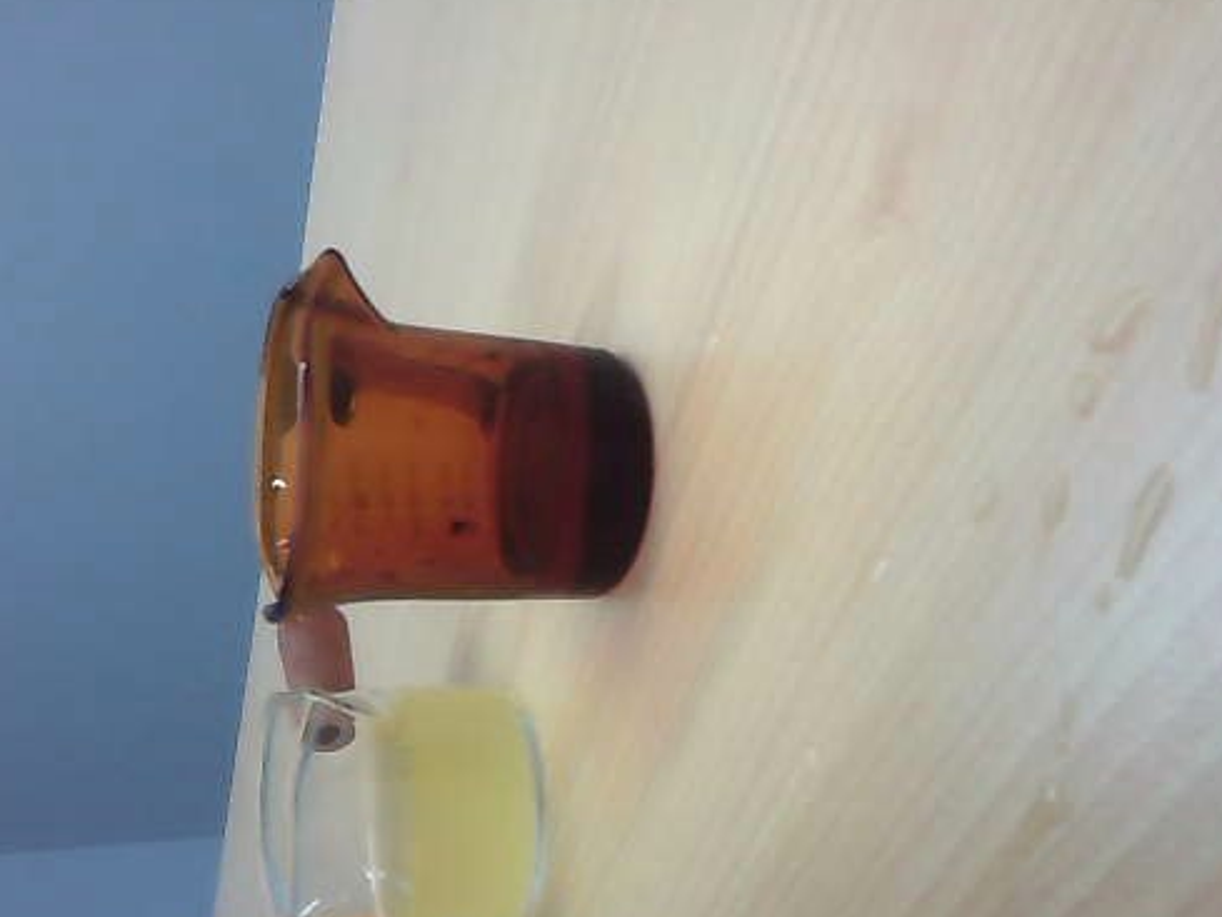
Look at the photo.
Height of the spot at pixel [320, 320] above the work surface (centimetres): 6
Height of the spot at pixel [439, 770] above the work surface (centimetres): 2
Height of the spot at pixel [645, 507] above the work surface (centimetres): 0
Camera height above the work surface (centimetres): 9
